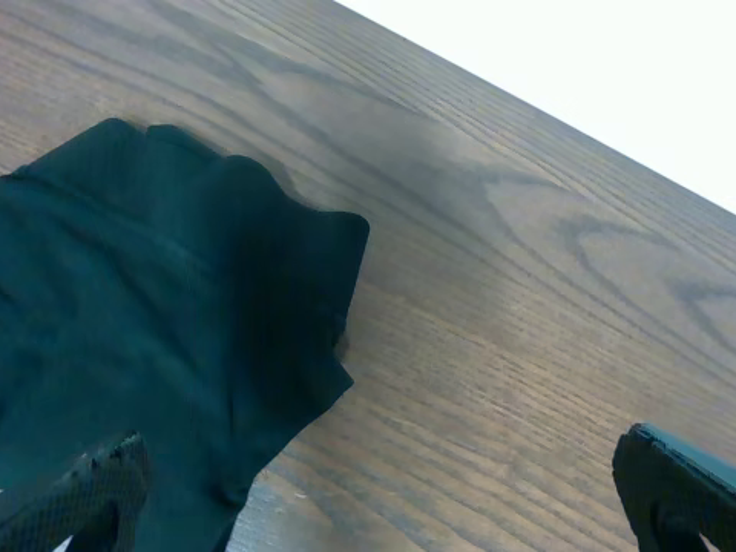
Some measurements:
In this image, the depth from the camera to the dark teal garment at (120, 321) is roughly 241 millimetres.
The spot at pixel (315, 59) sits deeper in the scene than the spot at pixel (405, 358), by 61 millimetres.
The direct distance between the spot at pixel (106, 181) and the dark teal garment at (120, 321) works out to 79 millimetres.
